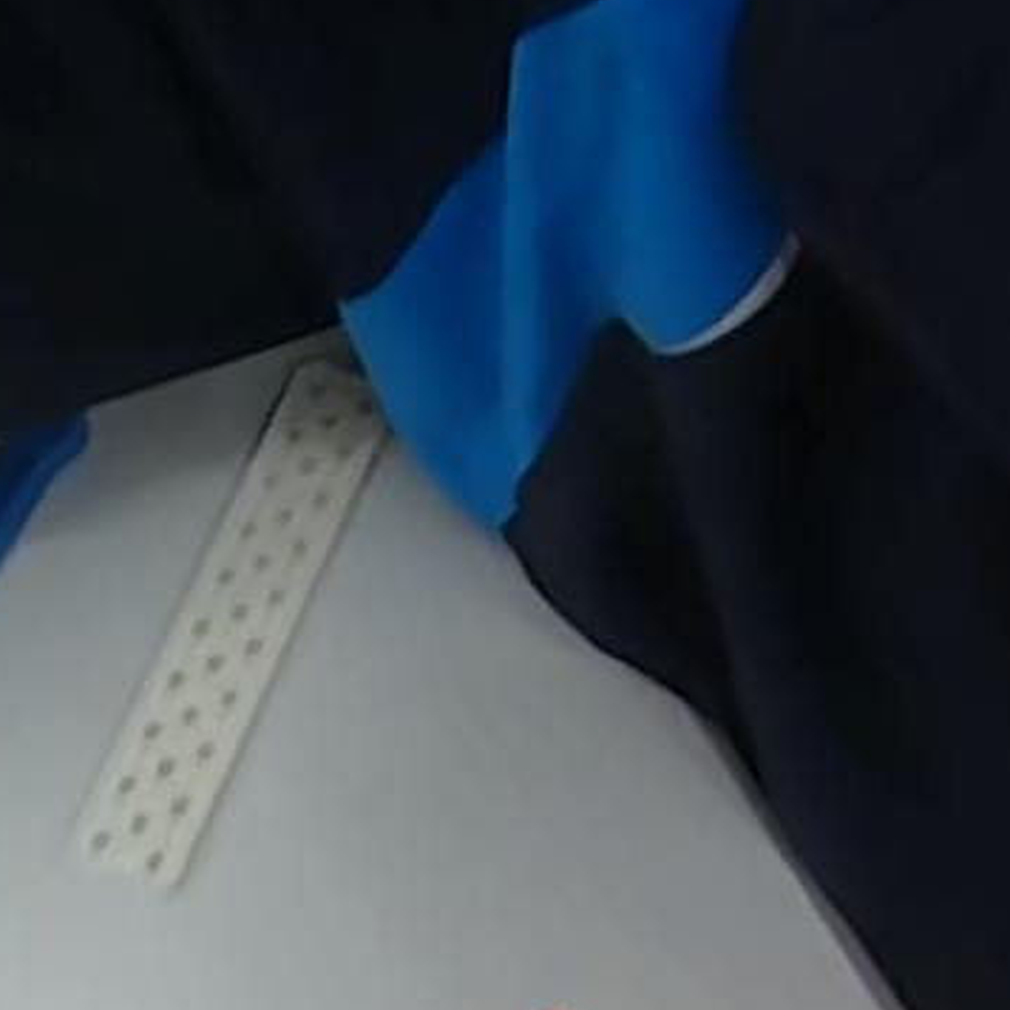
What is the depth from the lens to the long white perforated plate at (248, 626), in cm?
40.7
